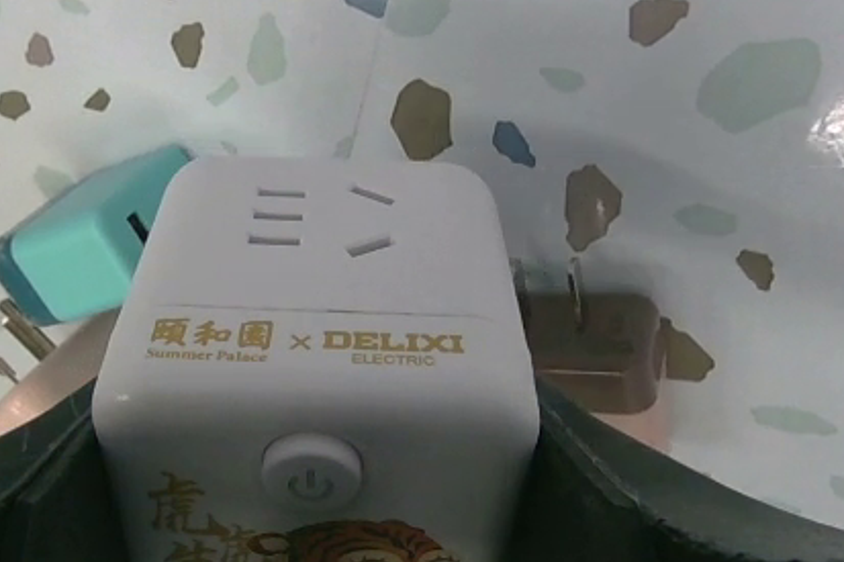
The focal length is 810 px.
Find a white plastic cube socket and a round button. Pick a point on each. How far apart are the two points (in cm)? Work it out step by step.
White plastic cube socket: pixel (317, 401), depth ≈ 9.5 cm
Round button: pixel (307, 469), depth ≈ 9.8 cm
Offset in the image plane ≈ 0.9 cm
Depth offset = 9.8 - 9.5 = 0.3 cm
Distance = √(offset in the image plane² + depth offset²) = √(0.9² + 0.3²) = 0.9 cm
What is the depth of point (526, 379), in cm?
10.0
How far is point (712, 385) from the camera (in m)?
0.184
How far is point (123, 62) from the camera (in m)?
0.205
